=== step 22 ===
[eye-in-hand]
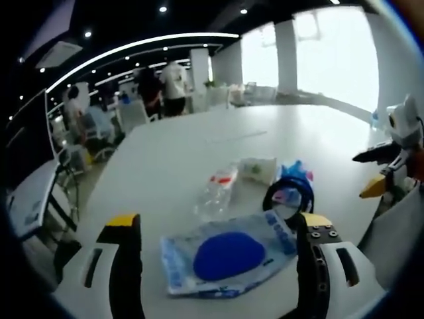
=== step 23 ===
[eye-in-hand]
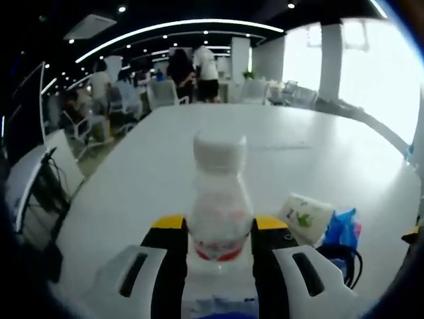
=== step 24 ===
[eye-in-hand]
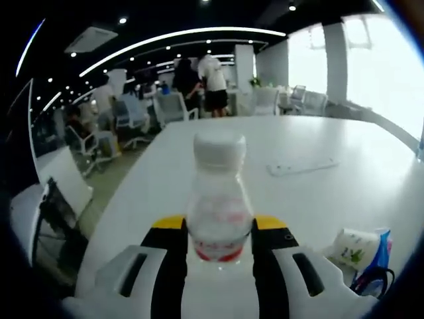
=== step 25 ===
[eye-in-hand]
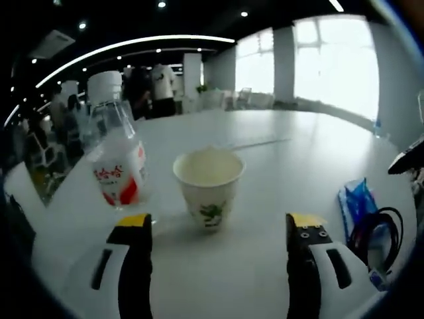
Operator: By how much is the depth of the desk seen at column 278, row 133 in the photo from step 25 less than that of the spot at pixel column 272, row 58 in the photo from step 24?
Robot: 352.7 centimetres
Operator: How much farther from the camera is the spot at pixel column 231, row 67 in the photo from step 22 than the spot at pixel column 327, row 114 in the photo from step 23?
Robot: 351.5 centimetres
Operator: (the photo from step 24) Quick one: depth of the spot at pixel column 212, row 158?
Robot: around 7.2 centimetres
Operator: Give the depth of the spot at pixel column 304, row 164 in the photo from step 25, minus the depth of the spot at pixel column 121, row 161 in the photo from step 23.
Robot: -6.3 centimetres
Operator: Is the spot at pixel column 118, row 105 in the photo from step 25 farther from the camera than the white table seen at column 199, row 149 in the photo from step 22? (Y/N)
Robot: N
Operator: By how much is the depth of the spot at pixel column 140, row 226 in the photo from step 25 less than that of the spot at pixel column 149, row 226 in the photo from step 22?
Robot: 15.2 centimetres
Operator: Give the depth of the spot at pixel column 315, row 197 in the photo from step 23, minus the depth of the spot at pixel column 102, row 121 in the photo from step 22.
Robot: -170.2 centimetres
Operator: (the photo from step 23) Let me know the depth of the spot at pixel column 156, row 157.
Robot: around 37.1 centimetres
